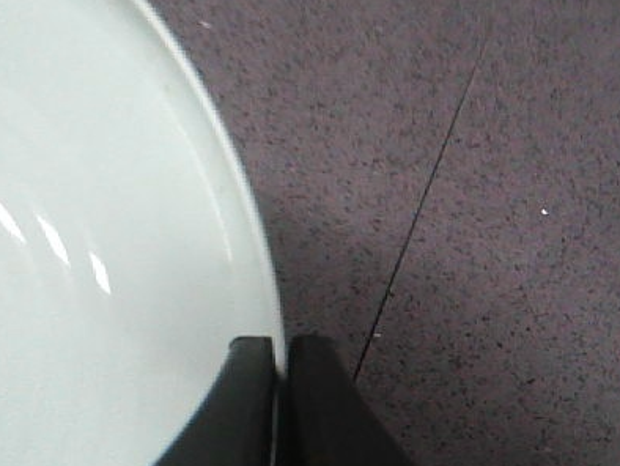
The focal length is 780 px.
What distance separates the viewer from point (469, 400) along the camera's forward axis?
1.275ft

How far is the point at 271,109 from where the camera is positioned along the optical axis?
44.7cm

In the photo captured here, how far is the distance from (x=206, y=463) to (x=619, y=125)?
431 mm

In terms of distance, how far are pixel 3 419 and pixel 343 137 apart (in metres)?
0.304

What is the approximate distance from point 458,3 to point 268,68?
0.424ft

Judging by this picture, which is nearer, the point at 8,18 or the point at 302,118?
the point at 8,18

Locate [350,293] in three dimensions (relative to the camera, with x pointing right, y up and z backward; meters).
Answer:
(0.020, -0.031, -0.406)

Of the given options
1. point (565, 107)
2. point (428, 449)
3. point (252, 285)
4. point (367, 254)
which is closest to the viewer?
point (252, 285)

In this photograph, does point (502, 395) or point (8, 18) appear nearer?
point (8, 18)

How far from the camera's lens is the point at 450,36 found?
476 millimetres

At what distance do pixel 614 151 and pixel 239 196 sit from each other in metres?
0.367

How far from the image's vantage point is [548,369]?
39.7 cm

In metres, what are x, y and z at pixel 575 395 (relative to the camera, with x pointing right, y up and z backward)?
(0.129, -0.080, -0.393)

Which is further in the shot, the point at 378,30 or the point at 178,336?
the point at 378,30

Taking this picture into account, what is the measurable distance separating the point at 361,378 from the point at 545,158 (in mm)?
167

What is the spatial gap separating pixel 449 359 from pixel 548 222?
97mm

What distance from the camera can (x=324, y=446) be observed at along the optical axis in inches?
3.39

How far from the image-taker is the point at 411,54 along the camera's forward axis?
46.9cm

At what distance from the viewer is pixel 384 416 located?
0.384 meters

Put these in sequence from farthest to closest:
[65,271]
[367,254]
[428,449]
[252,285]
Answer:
[367,254] > [428,449] > [65,271] > [252,285]

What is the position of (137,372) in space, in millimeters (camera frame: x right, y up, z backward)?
(-34, -28, -156)

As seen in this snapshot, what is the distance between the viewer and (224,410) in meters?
0.093

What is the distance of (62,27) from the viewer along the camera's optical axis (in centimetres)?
17.1
